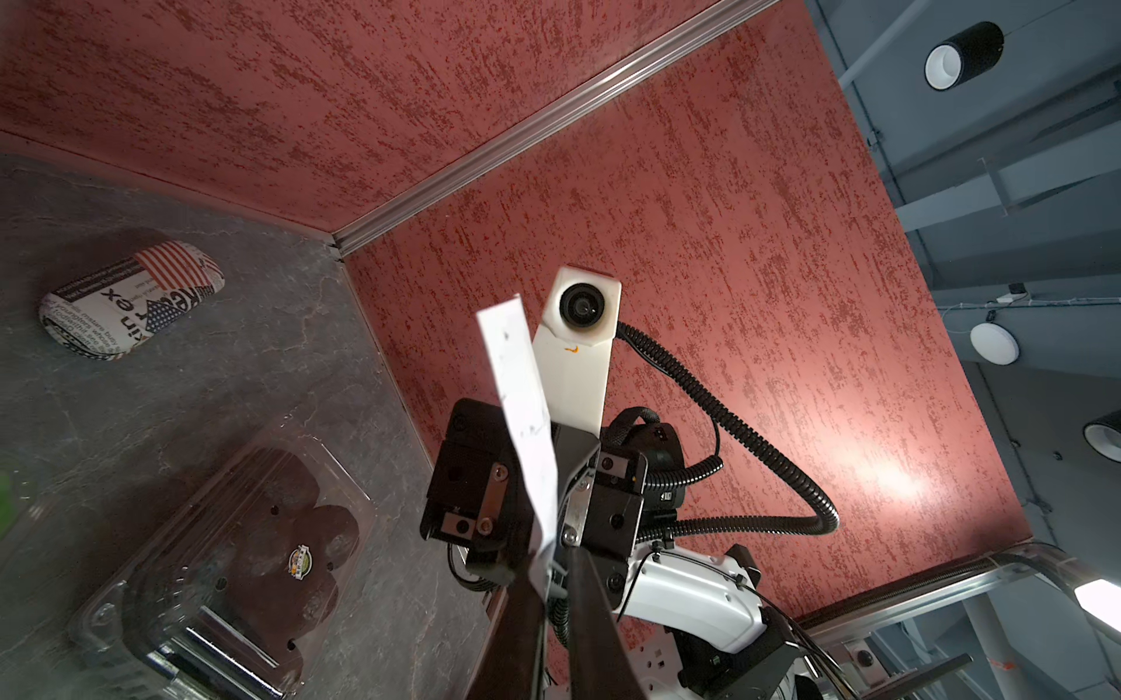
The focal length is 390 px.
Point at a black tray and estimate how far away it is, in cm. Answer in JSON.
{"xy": [261, 546], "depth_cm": 31.0}
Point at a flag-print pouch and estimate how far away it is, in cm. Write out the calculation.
Position in the image: (129, 300)
Opposite edges: (114, 263), (150, 338)
Size in the image = sqrt((150 - 114)^2 + (338 - 263)^2) = 83 px
Real size ≈ 6.8 cm
Depth = focal length * real size / size in the image = 390 * 6.8 / 83 = 32.0 cm
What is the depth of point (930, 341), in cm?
69.3
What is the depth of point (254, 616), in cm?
27.8
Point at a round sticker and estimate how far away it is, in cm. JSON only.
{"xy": [298, 559], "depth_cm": 32.9}
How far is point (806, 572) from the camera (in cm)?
74.5
